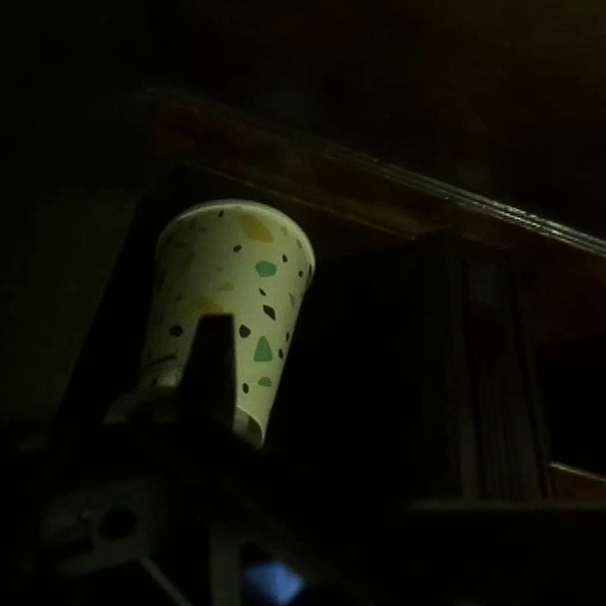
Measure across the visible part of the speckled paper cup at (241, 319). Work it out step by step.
Real size ≈ 7.0 cm
Edges: (153, 294), (293, 335)
Apparent size = √((293 − 153)² + (335 − 294)²) = 146 px
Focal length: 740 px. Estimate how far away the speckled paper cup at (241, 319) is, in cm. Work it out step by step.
Distance from the camera = focal length × real size / apparent size = 740 × 7.0 / 146 = 35.5 cm
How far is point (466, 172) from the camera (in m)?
0.36
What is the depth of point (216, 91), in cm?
34.4
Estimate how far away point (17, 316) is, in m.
0.21
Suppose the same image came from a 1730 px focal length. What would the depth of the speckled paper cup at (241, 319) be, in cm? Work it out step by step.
Distance from the camera = focal length × real size / apparent size = 1730 × 7.0 / 146 = 82.9 cm
